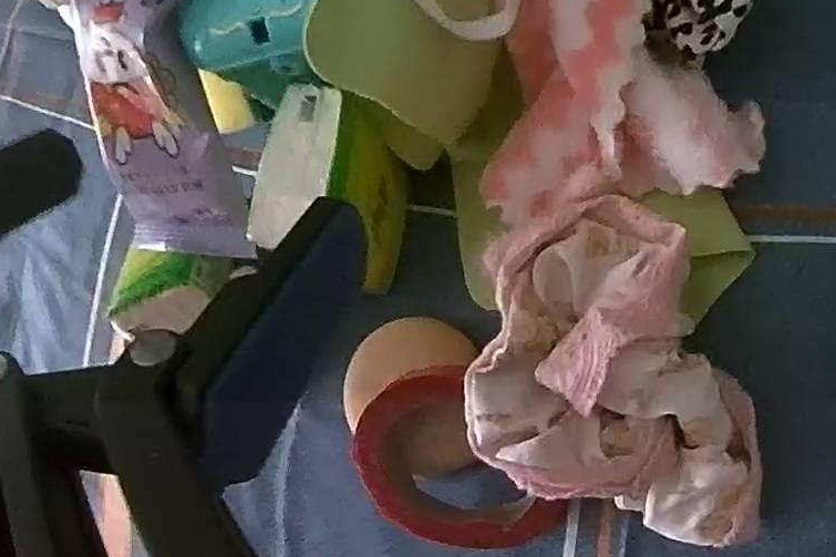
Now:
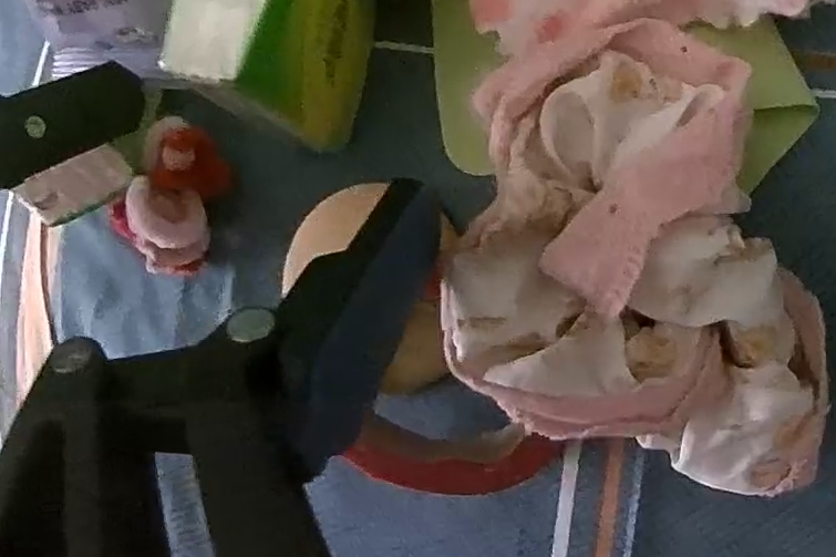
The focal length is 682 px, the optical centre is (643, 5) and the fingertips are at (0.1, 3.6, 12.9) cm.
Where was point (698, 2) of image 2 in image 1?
[652, 177]
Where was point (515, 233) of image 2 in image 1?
[516, 354]
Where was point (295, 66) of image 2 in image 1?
[348, 235]
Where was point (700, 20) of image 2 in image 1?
[656, 189]
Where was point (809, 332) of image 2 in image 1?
[744, 422]
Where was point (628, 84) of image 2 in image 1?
[599, 243]
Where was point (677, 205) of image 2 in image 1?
[629, 333]
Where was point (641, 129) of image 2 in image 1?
[608, 276]
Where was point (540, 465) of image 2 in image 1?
[548, 527]
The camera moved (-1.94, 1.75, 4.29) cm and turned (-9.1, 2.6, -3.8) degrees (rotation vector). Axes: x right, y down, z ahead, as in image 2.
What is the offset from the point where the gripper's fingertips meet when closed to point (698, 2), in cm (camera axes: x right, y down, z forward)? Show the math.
In image 1: (652, 177)
Lens distortion: small
Corrected for the turn = (652, 177) rotated by (9.1, -2.6, 3.8) degrees = (614, 65)
Parallax in x = 614 − 698 = -84 px
Pixels from centre = 614 − 643 = -29 px
Depth = (focal length × move right − pixels from centre × move ahead) / parallax = (682 × (-1.94) − (-29) × 4.29) / (-84) = (-1323.08 − (-124.41)) / (-84) = -1198.67 / (-84) = 14.3 cm
Right of the camera = (x − centre x) × depth / focal length = (698 − 643) × 14.3 / 682 = 1.2 cm
Down from the camera = (y − centre y) × depth / focal length = (2 − 5) × 14.3 / 682 = -0.1 cm
Offset = (right, down, depth) − fingertips = (1.2, -0.1, 14.3) − (0.1, 3.6, 12.9) = (1.1, -3.7, 1.4) cm
Between the fingers? no
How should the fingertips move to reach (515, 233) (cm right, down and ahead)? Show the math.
In image 1: (516, 354)
Lens distortion: too large to triangulate
Depth ≈ 11.2 cm
Right of the camera ≈ -2.2 cm
Down from the camera ≈ 3.9 cm
Offset = (right, down, depth) − fingertips = (-2.2, 3.9, 11.2) − (0.1, 3.6, 12.9) = (-2.3, 0.3, -1.7) cm
Between the fingers? maybe
